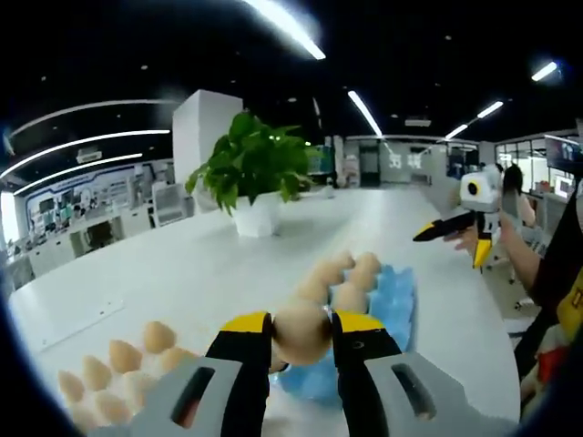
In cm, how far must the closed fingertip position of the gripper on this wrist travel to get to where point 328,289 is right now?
11.8

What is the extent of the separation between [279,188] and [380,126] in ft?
18.85

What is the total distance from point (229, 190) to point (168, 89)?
3573mm

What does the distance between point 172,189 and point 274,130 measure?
2503 mm

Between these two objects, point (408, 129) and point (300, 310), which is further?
point (408, 129)

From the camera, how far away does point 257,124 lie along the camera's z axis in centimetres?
45.8

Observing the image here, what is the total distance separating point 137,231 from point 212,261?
2312mm

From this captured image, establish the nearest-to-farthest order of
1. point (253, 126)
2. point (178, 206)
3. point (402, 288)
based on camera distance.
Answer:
point (402, 288) < point (253, 126) < point (178, 206)

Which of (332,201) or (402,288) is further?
(332,201)

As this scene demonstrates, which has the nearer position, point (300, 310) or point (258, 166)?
point (300, 310)

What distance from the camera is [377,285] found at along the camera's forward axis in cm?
23.5

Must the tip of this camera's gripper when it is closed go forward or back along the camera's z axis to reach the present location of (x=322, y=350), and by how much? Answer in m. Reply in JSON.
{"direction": "back", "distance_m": 0.029}

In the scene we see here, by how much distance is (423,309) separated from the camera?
0.21 metres

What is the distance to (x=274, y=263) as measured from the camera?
1.302 feet

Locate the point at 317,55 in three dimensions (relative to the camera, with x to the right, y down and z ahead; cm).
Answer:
(25.7, -219.0, 184.2)

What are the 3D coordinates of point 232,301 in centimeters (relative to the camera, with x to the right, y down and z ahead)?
(-10.2, 12.5, 27.3)

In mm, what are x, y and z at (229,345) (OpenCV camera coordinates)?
(-32, 57, 72)

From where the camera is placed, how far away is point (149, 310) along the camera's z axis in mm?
227

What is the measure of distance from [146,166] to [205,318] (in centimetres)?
599.2

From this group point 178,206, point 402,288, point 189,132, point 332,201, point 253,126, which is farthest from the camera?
point 189,132

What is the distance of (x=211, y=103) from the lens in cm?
266.3

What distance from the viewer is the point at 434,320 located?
0.18m

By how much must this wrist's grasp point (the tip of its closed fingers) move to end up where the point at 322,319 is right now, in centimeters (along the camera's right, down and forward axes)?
(1.7, 0.5, -2.5)

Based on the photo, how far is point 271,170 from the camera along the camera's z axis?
0.48 m

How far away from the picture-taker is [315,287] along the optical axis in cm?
21.9

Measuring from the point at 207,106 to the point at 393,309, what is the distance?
11.770 feet

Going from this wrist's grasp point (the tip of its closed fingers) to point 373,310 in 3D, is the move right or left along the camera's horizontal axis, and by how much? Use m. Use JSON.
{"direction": "right", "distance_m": 0.087}
